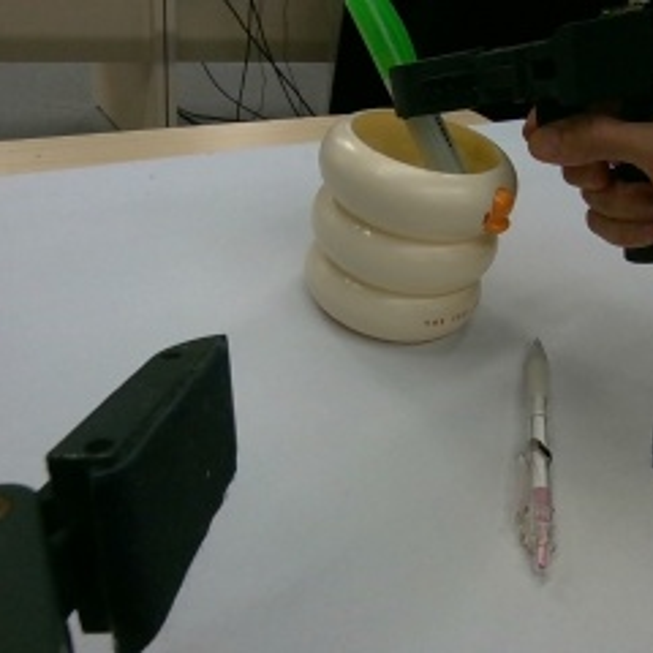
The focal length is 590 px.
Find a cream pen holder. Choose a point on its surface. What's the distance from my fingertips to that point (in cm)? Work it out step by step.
Where the fingertips would meet: pixel (453, 360), depth ≈ 11.2 cm
Cream pen holder: pixel (409, 221), depth ≈ 27.1 cm
Ahead = object depth - fingertip depth = 27.1 - 11.2 = 15.9 cm
Right of the fingertips ≈ -0.5 cm
Down from the fingertips ≈ -5.4 cm
Total distance = √(ahead² + right² + down²) = √(15.9² + (-0.5)² + (-5.4)²) = 16.8 cm
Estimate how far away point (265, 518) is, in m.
0.224
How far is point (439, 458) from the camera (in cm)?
26.6
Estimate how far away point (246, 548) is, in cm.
21.3
